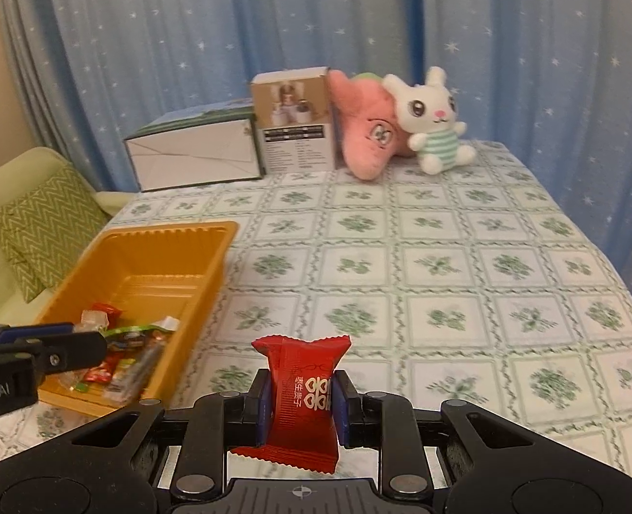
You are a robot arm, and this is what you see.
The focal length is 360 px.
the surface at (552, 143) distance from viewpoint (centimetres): 74.1
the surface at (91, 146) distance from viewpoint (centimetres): 126.0
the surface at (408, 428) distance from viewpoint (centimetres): 7.6
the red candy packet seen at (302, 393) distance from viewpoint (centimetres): 13.0
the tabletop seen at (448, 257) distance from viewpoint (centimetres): 43.6
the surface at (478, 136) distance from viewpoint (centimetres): 76.4
